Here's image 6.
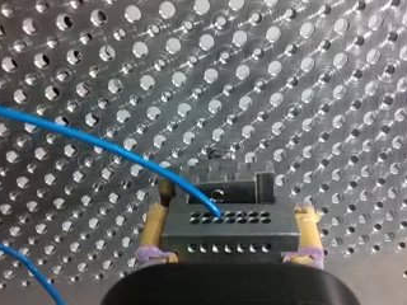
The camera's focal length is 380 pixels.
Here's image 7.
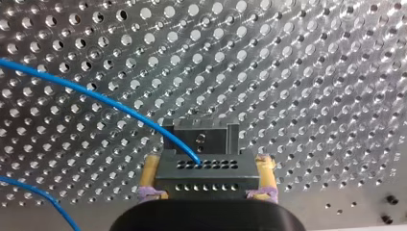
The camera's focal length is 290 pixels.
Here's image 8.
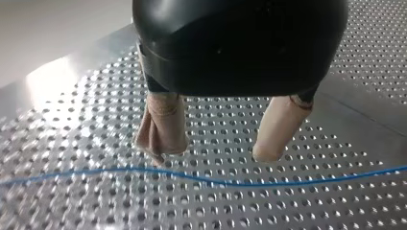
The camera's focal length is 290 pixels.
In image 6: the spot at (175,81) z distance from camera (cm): 26
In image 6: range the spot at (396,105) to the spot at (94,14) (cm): 21
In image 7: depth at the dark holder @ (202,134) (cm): 17
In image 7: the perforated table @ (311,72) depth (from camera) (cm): 28
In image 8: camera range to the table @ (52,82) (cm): 39
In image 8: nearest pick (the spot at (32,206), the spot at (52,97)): spot at (32,206)
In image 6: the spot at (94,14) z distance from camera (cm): 24
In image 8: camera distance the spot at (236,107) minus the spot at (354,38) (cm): -15
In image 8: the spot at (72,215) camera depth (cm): 28
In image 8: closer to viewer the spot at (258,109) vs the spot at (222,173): spot at (222,173)
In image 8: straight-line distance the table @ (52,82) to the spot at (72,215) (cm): 20
